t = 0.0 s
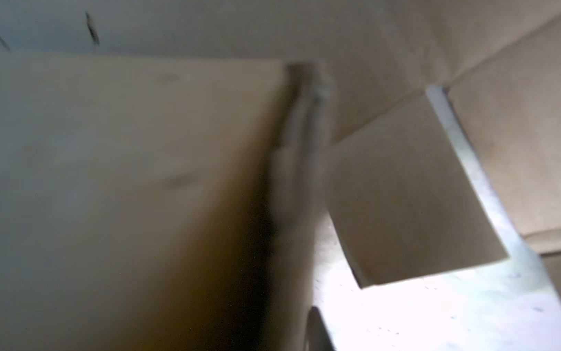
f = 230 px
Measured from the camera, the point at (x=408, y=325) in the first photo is 0.116 m away.
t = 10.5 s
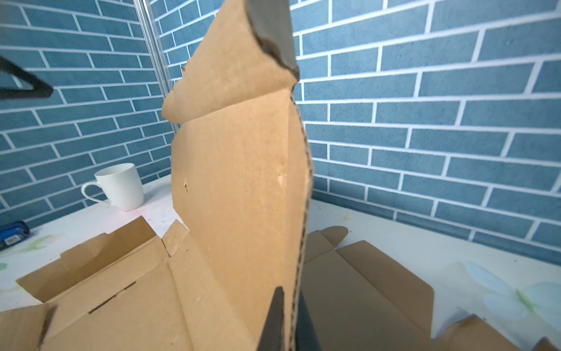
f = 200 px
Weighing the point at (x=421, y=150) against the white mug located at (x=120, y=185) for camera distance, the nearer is the point at (x=421, y=150).
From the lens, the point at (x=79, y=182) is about 0.596 m away.
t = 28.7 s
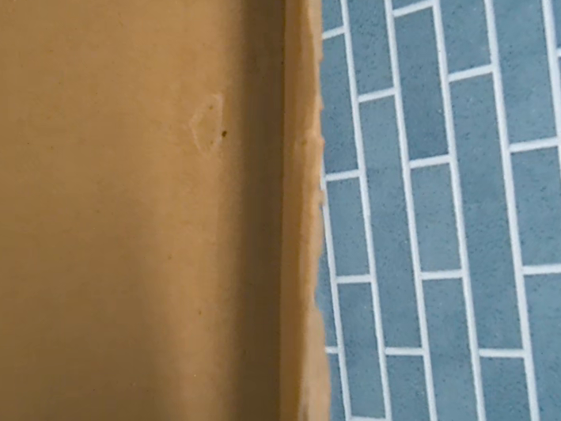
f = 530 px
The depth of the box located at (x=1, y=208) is 0.159 m.
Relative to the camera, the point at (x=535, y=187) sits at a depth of 0.426 m.
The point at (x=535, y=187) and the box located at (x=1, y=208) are 0.391 m apart.
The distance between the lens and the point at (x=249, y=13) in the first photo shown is 0.084 m.
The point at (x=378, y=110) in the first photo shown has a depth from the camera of 0.076 m.
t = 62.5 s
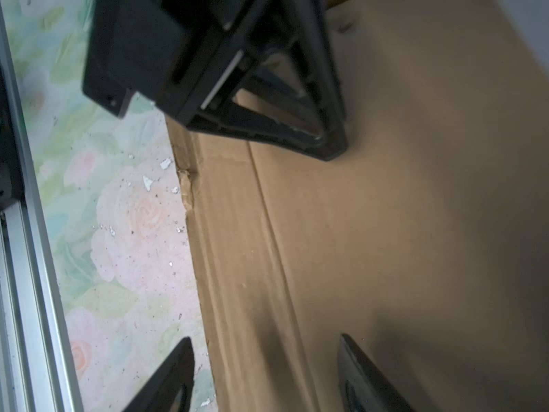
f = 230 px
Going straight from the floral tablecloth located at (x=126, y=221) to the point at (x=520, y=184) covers 0.275 m.
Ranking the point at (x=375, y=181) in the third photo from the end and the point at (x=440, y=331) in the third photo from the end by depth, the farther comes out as the point at (x=375, y=181) in the third photo from the end.
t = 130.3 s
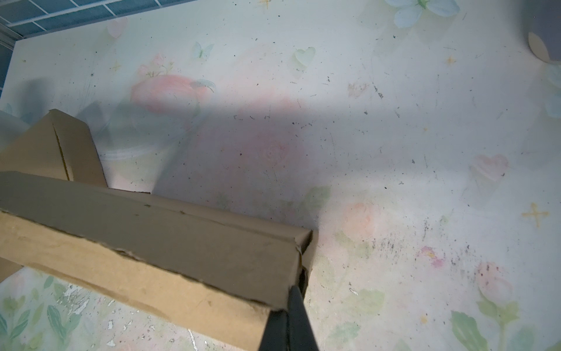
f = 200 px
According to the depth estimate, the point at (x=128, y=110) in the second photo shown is 0.664 m from the camera.
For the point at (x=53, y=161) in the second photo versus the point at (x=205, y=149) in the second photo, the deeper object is the point at (x=53, y=161) in the second photo.
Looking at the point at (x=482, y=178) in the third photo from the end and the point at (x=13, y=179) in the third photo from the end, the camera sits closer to the point at (x=13, y=179) in the third photo from the end.
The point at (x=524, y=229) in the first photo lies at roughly 0.070 m from the camera.
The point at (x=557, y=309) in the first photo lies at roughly 0.076 m from the camera.
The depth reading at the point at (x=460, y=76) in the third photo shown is 0.451 m.
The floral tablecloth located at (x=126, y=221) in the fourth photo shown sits 0.212 m from the camera.
